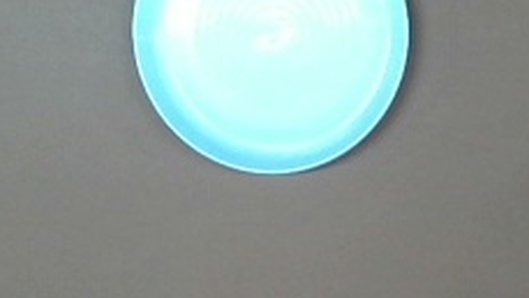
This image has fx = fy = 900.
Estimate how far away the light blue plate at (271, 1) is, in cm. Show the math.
Physical span ≈ 18.3 cm
Edge pixels: (135, 31), (407, 31)
Span in the image = 407 - 135 = 272 px
Depth = focal length * physical span / span in the image = 900 * 18.3 / 272 = 60.6 cm
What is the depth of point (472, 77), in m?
0.61
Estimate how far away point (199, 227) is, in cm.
63.7
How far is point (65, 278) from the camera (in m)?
0.65
